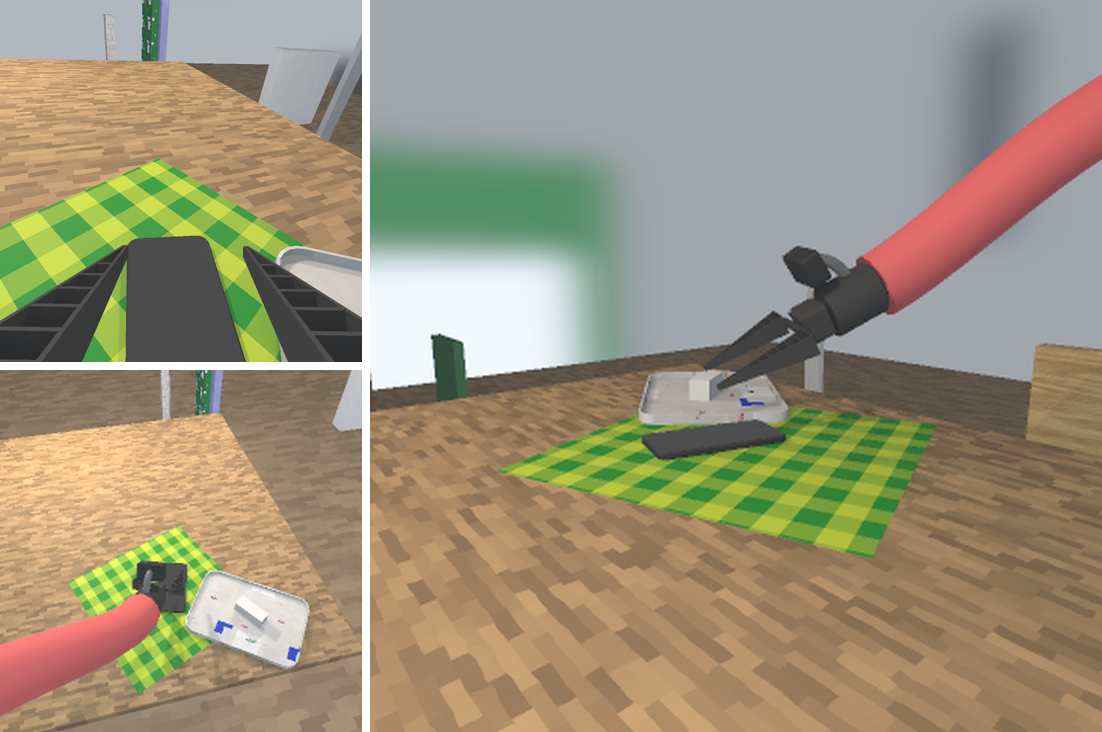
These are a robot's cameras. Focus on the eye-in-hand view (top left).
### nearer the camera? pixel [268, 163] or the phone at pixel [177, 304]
the phone at pixel [177, 304]

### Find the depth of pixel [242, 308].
around 199 millimeters

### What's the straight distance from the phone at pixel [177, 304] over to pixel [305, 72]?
around 2701 millimeters

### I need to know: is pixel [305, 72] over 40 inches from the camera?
yes

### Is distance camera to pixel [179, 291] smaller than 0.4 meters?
yes

